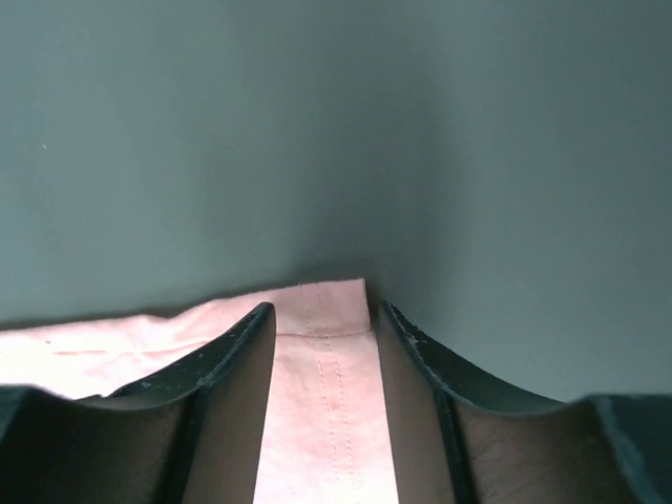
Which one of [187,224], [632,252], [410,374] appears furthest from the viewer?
[187,224]

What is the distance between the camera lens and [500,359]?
0.491ft

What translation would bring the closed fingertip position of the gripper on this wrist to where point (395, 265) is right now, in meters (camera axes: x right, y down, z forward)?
(0.025, -0.017, -0.002)

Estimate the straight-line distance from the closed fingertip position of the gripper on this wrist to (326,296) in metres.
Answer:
0.006

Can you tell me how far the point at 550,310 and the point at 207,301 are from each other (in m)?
0.128

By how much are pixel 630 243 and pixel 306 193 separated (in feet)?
0.355

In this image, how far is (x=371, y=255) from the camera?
14.8 cm

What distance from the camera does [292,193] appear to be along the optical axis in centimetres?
14.7

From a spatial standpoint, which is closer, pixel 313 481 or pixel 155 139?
pixel 155 139

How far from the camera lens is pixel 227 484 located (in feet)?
0.263

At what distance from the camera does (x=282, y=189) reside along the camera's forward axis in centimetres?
14.7

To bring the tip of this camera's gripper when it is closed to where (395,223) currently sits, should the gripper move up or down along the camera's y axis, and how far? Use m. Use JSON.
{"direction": "up", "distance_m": 0.031}

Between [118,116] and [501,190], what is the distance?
0.139 m

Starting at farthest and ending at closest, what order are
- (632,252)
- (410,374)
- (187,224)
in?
(187,224), (632,252), (410,374)

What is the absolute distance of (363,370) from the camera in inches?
6.22

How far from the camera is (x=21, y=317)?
0.603 ft

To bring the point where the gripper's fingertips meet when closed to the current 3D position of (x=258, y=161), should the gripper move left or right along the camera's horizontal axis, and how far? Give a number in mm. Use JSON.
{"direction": "left", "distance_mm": 24}

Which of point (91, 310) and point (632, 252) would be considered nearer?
point (632, 252)

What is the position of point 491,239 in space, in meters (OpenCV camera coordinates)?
(0.053, -0.005, 0.139)

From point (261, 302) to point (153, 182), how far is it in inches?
2.48

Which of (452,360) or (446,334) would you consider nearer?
(452,360)

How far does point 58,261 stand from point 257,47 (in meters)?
0.122

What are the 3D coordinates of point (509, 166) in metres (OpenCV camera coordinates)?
(0.056, -0.029, 0.132)

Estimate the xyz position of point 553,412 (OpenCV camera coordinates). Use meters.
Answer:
(0.021, 0.015, 0.040)

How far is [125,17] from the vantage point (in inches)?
5.53

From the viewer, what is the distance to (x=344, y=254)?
150 millimetres

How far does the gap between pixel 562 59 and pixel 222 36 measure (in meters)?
0.108
